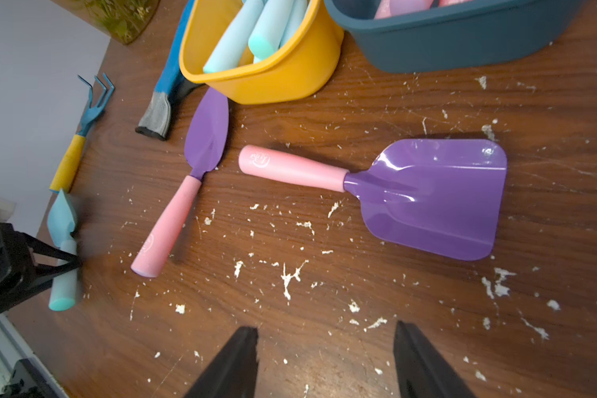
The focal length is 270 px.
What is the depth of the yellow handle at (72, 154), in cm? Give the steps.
Actual size ~ 10.3 cm
Endpoints: (58, 190), (81, 136)
Size in the image = sqrt((81 - 58)**2 + (190 - 136)**2) = 59 px
Distance = focal length * actual size / size in the image = 270 * 10.3 / 59 = 47.1 cm
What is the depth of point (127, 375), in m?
0.290
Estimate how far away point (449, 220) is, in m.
0.170
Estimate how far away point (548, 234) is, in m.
0.155
